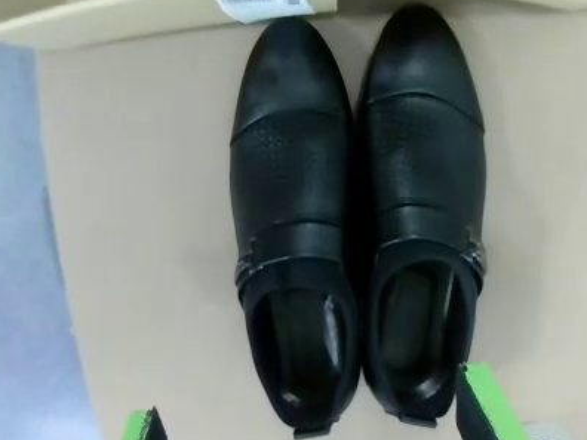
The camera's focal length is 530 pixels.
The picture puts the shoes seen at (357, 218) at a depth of 334 millimetres.
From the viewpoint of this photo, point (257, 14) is 330 millimetres away.
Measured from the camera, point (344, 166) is 335 millimetres away.
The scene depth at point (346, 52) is 372 millimetres.
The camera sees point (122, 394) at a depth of 436 millimetres.
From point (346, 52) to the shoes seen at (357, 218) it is 125 millimetres.
